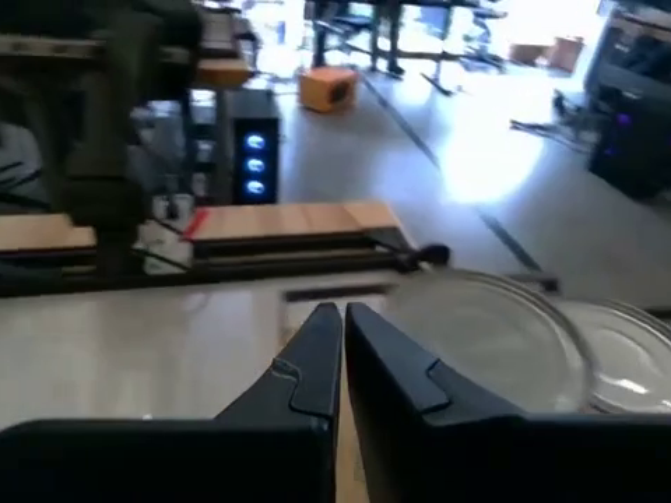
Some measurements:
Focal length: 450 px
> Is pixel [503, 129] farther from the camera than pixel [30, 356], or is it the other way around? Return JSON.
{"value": "pixel [503, 129]"}
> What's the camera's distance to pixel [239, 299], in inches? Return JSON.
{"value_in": 22.3}
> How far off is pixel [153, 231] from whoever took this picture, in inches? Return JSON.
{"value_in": 24.1}
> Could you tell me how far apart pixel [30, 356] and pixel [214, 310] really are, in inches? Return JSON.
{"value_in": 7.9}
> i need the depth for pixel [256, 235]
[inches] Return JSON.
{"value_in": 26.3}
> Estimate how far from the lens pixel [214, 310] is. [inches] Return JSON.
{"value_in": 21.4}
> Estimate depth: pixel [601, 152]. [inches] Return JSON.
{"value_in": 122.4}
